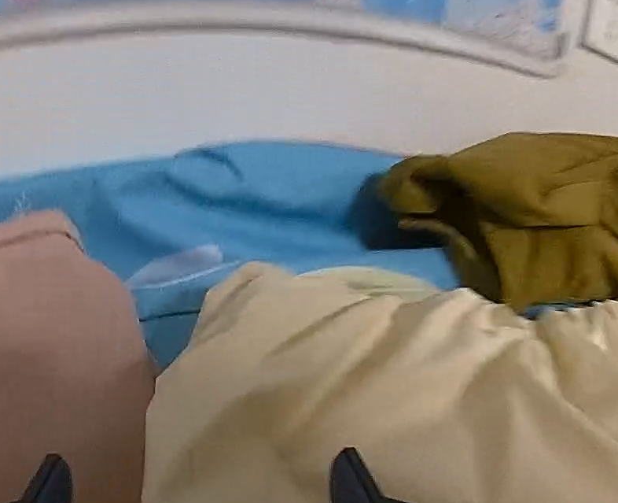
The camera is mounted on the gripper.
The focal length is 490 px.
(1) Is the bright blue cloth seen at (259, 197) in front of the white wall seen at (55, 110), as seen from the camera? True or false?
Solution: false
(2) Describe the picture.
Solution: Cream, pink and olive-green fabric items lie on a blue cloth beside a white wall, with dark gripper tips at the bottom edge.
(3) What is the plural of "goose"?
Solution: Geese
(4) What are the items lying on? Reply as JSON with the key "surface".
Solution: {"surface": "blue cloth"}
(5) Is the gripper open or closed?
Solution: Open
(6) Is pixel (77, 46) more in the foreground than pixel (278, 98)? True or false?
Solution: true
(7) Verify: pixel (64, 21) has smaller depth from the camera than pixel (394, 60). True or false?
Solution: true
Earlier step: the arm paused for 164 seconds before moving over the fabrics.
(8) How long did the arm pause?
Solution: 164 seconds
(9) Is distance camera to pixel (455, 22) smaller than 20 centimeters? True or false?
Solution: false
